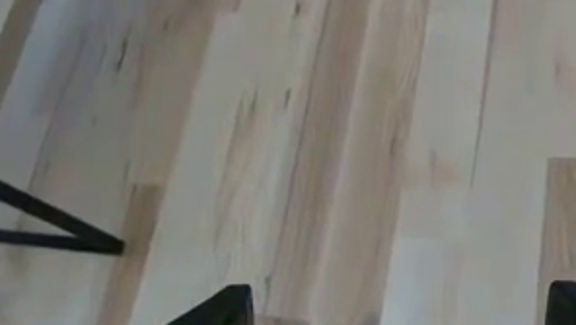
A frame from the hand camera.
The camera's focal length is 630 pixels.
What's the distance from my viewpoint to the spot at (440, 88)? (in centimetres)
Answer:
around 41.3cm
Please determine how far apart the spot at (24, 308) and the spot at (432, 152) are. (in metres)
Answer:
around 0.316m
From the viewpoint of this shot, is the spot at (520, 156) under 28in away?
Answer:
yes
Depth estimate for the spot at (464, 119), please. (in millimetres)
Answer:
around 397mm
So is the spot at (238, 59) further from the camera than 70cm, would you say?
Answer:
no
